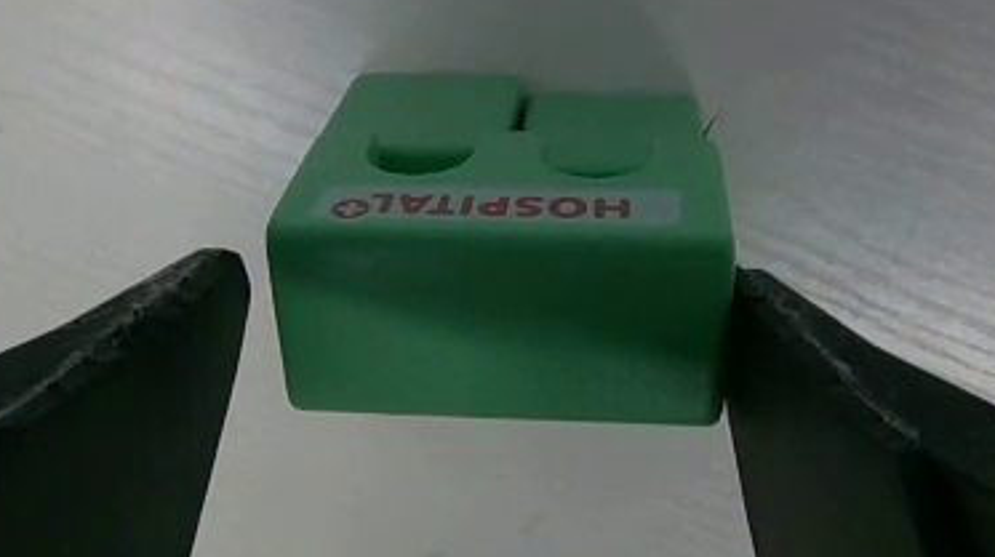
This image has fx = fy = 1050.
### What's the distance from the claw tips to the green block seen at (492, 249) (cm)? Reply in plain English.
Estimated at 2.2 cm.

